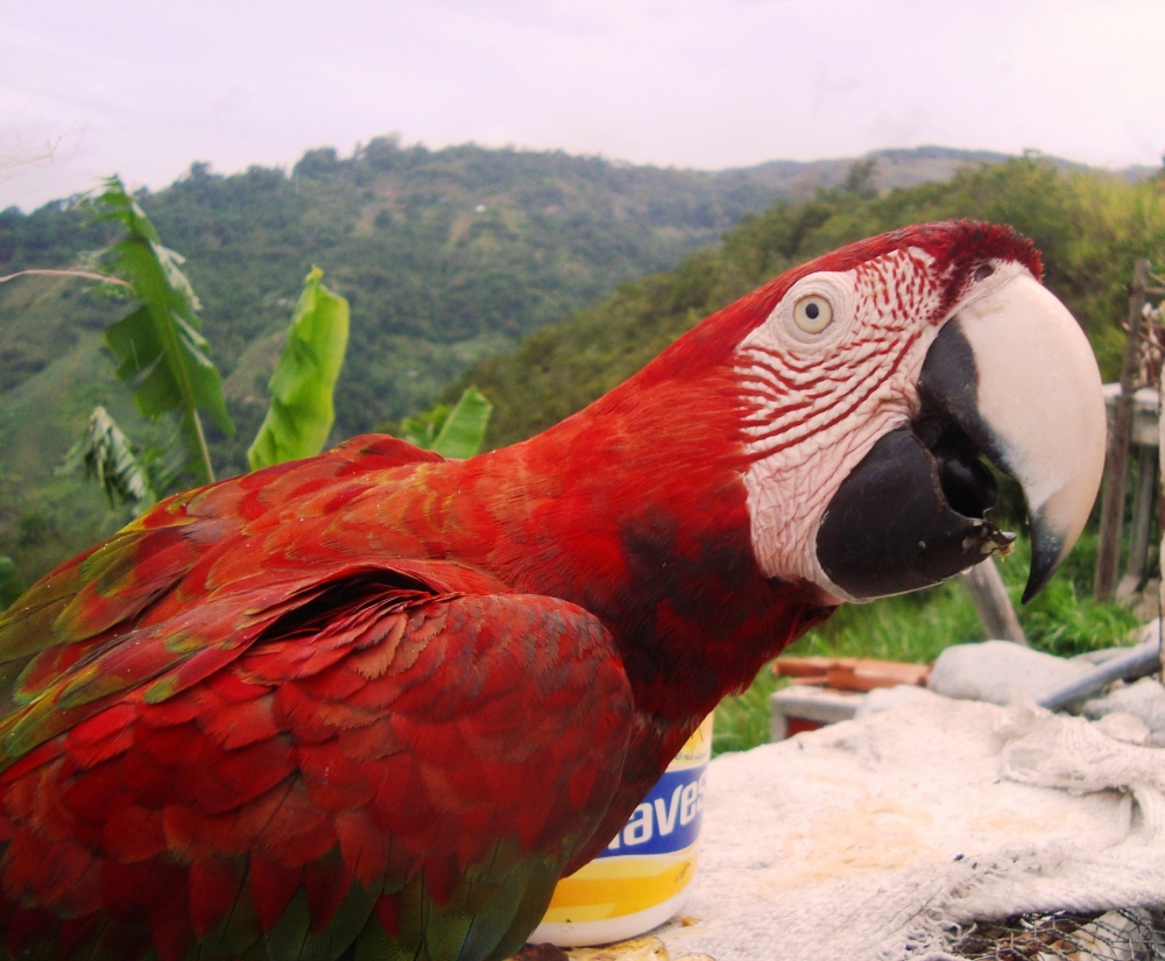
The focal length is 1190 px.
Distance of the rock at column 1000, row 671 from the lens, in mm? 2327 millimetres
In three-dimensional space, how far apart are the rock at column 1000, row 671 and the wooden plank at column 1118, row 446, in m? 0.924 metres
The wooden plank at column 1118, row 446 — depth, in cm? 294.7 centimetres
